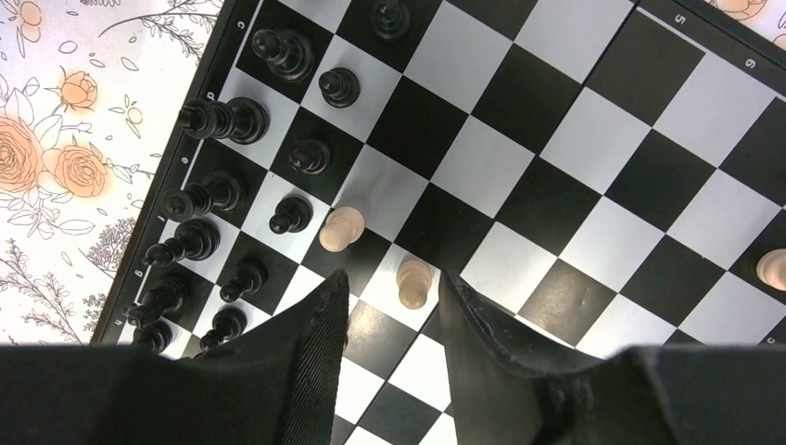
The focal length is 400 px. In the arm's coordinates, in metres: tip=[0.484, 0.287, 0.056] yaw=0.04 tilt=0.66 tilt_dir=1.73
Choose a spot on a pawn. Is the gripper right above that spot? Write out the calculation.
Pawn: pixel (345, 222)
Going straight down, the gripper lands at: (401, 252)
Error right in the image ≈ -0.021 m
Error up in the image ≈ 0.016 m
Image right, in the arm's axes = (cos(yaw), sin(yaw)) = (cos(0.04), sin(0.04)) = (0.999, 0.040)
Image up, in the arm's axes = (-sin(yaw), cos(yaw)) = (-0.040, 0.999)
Move = error right * image right + error up * image up = -0.021 * (0.999, 0.040) + 0.016 * (-0.040, 0.999) = (-0.022, 0.015) m
Target = tip + move = (0.484, 0.287) + (-0.022, 0.015) = (0.462, 0.302) m
Length of the move = sqrt((-0.022)^2 + 0.015^2) = 0.027 m
Lined up (within 0.02 m)? 0.027 >= 0.02, so no
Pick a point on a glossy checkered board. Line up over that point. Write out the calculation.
Glossy checkered board: pixel (555, 143)
Going straight down, the gripper lands at: (401, 252)
Error right in the image ≈ 0.063 m
Error up in the image ≈ 0.048 m
Image right, in the arm's axes = (cos(yaw), sin(yaw)) = (cos(0.04), sin(0.04)) = (0.999, 0.040)
Image up, in the arm's axes = (-sin(yaw), cos(yaw)) = (-0.040, 0.999)
Move = error right * image right + error up * image up = 0.063 * (0.999, 0.040) + 0.048 * (-0.040, 0.999) = (0.061, 0.050) m
Target = tip + move = (0.484, 0.287) + (0.061, 0.050) = (0.545, 0.337) m
Length of the move = sqrt(0.061^2 + 0.050^2) = 0.079 m
Lined up before the move (within 0.02 m)? 0.079 >= 0.02, so no
